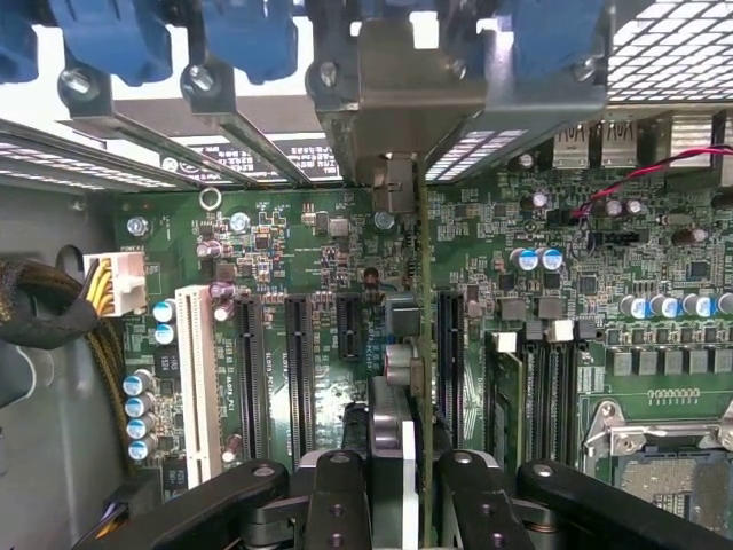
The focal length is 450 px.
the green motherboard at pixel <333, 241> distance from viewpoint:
7 in
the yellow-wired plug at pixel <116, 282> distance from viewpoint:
6 in
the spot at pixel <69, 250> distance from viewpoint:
7 in
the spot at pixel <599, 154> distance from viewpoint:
7 in
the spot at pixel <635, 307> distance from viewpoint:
7 in
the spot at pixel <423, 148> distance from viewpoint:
4 in
